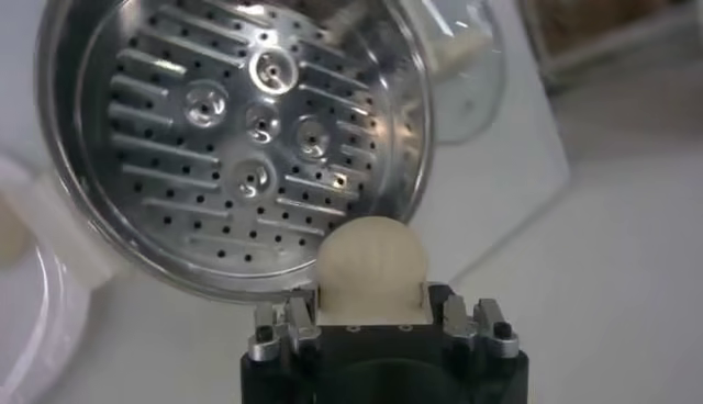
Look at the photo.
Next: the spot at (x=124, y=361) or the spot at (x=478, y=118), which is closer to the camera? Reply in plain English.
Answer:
Of the spot at (x=124, y=361) and the spot at (x=478, y=118), the lower depth value goes to the spot at (x=124, y=361).
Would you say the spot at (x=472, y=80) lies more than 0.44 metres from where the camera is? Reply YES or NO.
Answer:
YES
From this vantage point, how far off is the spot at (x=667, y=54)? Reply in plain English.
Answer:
In camera coordinates, the spot at (x=667, y=54) has a depth of 0.860 metres.
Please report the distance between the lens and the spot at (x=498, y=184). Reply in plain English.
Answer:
In camera coordinates, the spot at (x=498, y=184) has a depth of 0.681 metres.
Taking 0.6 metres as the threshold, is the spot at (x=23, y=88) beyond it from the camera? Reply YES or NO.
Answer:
NO
